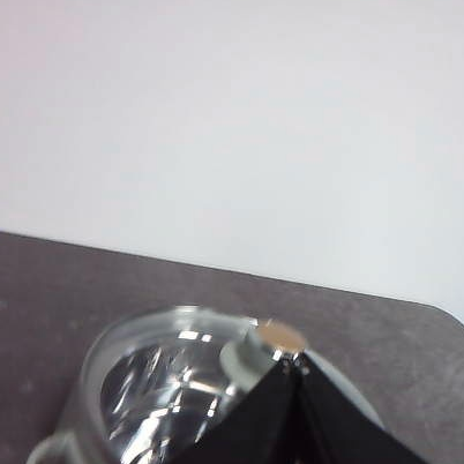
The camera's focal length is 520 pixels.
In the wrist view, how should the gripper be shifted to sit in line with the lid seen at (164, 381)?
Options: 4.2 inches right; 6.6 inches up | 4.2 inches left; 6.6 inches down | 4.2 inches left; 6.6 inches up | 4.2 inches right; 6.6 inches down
4.2 inches left; 6.6 inches down
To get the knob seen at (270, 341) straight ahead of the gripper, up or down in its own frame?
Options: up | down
down
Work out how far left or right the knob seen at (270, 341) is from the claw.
0.7 inches left
